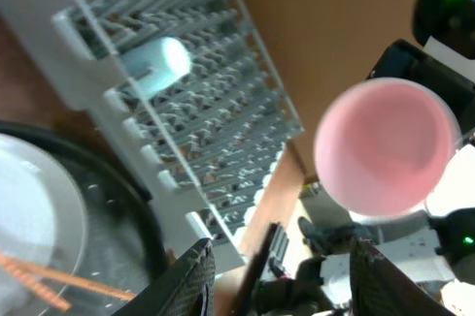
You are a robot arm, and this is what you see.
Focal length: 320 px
How far away along the pointing direction is the pale round plate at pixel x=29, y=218 from the gripper fingertips? [cm] -> 18.1 cm
Tell me which way, left or right, the TCP should go for the pale round plate. -> left
